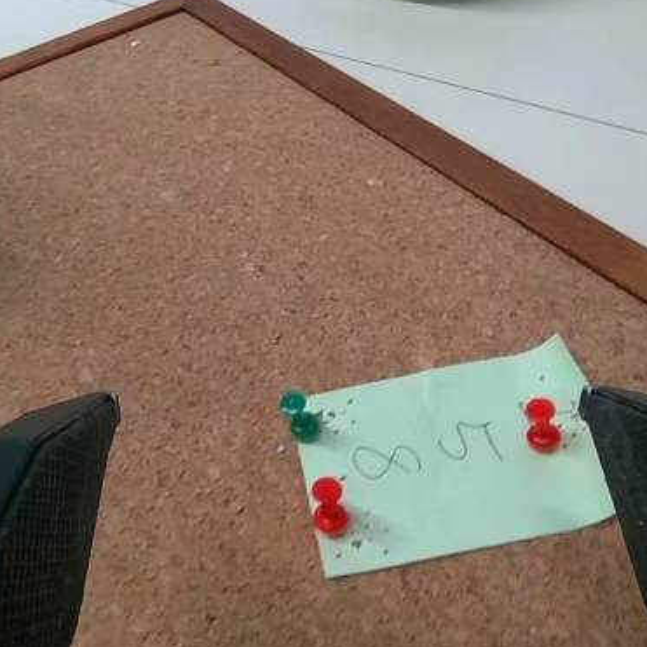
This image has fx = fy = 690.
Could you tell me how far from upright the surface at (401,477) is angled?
88 degrees
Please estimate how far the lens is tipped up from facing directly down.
43 degrees
